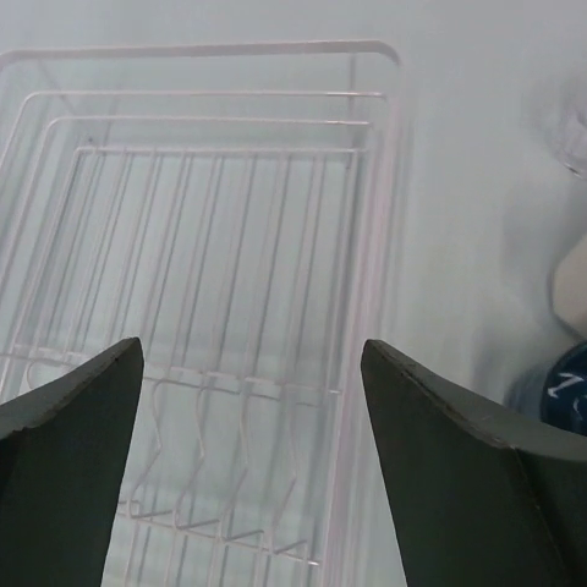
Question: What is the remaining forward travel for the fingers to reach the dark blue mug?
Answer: 57 millimetres

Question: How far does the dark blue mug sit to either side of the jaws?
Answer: 207 millimetres right

